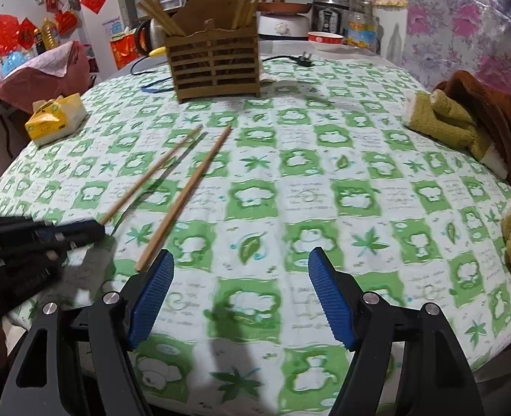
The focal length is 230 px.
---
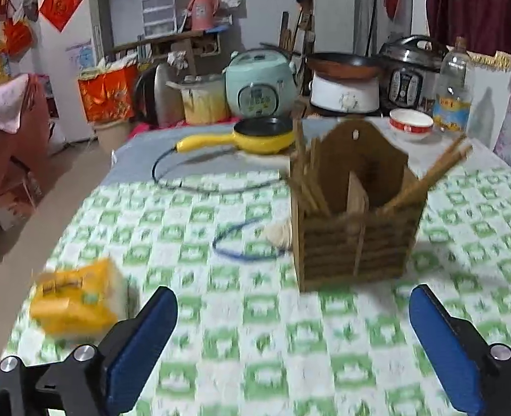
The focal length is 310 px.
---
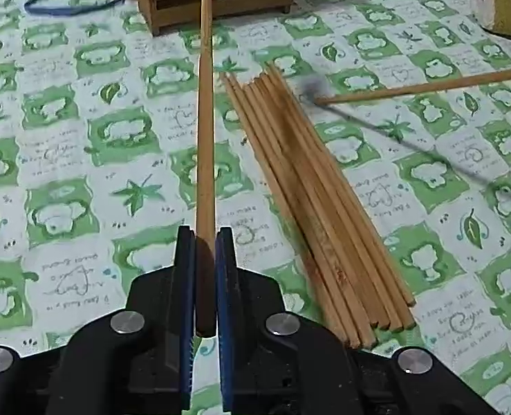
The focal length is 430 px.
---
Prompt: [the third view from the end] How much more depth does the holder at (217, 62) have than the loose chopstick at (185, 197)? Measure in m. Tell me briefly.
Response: Roughly 0.094 m.

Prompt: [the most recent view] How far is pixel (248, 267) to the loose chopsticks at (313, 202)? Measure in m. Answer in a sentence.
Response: My estimate is 0.056 m.

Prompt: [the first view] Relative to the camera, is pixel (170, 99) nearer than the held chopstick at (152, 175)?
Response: no

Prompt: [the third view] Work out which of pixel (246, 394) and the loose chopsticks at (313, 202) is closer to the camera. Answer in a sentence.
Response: Pixel (246, 394) is the nearer one.

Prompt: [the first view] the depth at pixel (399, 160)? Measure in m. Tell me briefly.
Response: Roughly 0.221 m.

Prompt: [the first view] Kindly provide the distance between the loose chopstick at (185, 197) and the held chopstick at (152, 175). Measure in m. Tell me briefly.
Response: Around 0.058 m.

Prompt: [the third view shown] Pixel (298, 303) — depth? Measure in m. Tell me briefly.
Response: 0.217 m, roughly.

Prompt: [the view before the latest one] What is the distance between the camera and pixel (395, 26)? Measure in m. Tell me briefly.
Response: Roughly 1.916 m from the viewpoint.

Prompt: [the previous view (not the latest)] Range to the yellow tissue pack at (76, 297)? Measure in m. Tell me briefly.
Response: Depth: 0.301 m.

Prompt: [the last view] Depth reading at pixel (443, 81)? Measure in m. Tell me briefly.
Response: 0.329 m from the camera.

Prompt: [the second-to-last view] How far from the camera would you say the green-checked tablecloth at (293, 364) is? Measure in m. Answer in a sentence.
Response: Its depth is about 0.292 m.

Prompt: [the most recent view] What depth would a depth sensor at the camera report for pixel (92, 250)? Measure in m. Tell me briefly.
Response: Maybe 0.222 m.

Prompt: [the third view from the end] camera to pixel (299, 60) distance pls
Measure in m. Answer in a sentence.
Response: It's roughly 0.442 m from the lens.

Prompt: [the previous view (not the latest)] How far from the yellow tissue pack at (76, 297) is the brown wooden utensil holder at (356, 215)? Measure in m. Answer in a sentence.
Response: I'd say 0.328 m.

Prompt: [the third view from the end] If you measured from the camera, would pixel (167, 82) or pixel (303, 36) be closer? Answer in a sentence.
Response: Pixel (167, 82) is in front.

